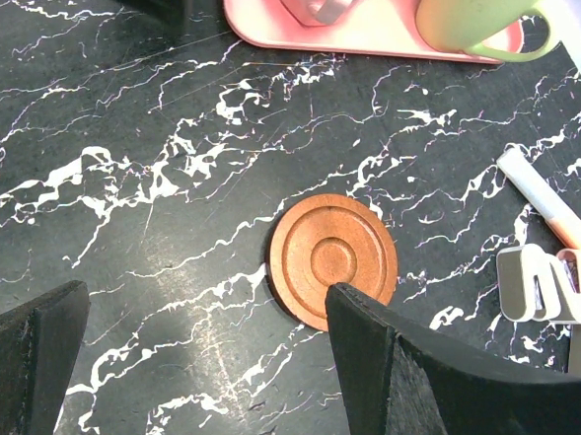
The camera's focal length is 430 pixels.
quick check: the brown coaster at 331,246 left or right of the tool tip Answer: right
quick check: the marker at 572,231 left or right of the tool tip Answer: right
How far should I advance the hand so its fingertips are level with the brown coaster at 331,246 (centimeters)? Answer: 13cm in the pointing direction.
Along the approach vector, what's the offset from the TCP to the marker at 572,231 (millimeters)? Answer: Something like 168mm.
